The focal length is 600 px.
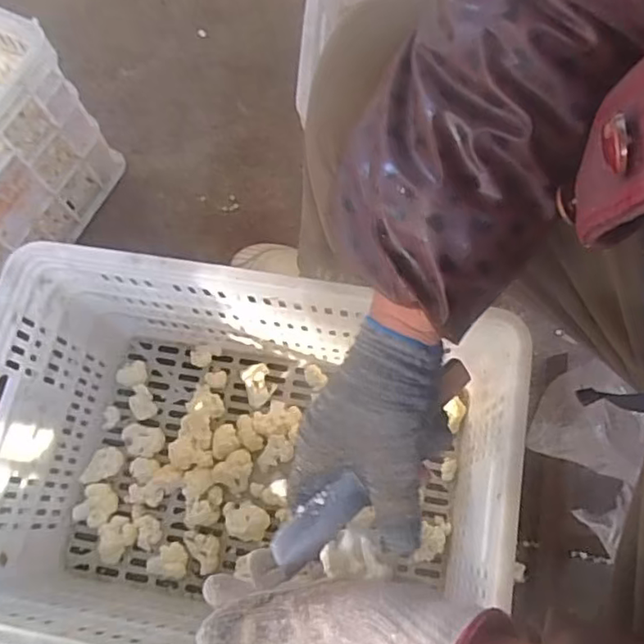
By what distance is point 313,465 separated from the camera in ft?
1.13

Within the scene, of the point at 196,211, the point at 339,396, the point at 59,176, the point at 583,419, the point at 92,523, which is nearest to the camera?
the point at 339,396

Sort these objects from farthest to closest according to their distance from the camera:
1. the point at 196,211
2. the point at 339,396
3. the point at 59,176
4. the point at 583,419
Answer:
the point at 196,211, the point at 59,176, the point at 583,419, the point at 339,396

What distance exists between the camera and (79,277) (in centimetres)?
64.6

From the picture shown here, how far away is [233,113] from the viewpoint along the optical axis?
96.6 centimetres

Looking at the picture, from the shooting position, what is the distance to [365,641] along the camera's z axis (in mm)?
313

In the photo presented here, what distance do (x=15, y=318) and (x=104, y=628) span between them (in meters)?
0.30

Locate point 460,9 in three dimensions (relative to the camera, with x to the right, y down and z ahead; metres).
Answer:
(0.070, -0.156, 0.298)

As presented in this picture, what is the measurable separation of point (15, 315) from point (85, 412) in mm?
199

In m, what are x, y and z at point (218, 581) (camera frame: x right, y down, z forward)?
(-0.070, 0.177, 0.411)

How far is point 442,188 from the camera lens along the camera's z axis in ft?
1.01

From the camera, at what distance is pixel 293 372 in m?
0.81

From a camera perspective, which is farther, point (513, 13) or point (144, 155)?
point (144, 155)

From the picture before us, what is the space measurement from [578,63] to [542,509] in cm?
60.6

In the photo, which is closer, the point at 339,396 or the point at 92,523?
the point at 339,396

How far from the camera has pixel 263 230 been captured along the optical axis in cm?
88.5

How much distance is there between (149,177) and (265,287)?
450mm

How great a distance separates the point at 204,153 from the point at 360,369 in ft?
2.29

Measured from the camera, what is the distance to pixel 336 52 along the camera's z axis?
0.41 metres

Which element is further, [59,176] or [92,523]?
[59,176]

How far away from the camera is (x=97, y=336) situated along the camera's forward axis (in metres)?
0.79

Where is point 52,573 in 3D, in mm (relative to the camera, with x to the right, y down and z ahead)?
(-304, 286, 689)

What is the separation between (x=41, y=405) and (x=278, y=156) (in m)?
0.50
